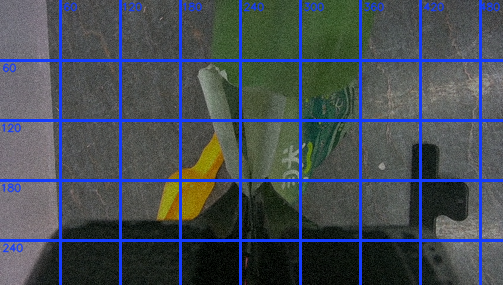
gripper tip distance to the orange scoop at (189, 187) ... 7.0 inches
